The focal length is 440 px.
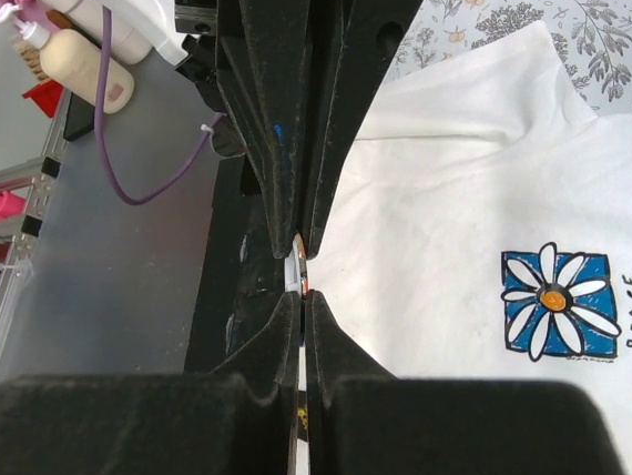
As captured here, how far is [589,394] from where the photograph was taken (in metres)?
0.283

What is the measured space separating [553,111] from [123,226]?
52.3 cm

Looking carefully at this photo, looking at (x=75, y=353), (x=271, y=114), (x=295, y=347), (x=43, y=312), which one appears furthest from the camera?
(x=43, y=312)

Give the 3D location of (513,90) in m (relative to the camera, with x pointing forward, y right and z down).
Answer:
(0.379, 0.171, -0.127)

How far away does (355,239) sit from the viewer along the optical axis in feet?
1.329

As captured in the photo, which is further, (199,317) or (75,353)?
(75,353)

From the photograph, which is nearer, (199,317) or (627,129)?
(627,129)

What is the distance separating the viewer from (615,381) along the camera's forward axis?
0.915 feet

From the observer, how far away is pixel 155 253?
0.542m

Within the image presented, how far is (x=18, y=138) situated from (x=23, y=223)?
0.589 metres

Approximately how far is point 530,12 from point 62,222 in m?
0.682

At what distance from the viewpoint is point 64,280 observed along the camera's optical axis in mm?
619

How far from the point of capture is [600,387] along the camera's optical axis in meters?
0.281

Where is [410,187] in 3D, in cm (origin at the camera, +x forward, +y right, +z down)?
(39.6, 8.6, -4.6)

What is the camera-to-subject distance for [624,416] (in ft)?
0.888

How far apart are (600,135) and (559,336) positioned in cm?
15.6

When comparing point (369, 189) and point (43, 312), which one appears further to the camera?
point (43, 312)

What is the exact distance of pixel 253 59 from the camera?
121 mm

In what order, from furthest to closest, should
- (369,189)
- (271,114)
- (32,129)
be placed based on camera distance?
(32,129)
(369,189)
(271,114)

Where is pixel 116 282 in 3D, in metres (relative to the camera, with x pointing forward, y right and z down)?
(0.561, -0.260, 0.059)

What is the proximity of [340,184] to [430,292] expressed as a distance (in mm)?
140

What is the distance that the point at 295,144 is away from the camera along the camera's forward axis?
0.136 m

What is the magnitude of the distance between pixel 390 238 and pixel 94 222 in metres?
0.461
